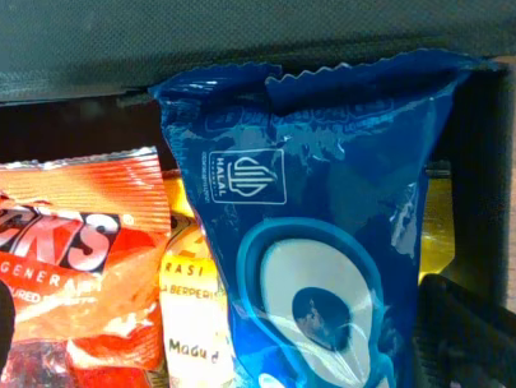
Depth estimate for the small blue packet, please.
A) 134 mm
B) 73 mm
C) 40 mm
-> B)
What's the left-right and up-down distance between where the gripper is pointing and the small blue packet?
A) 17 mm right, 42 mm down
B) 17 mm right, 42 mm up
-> B)
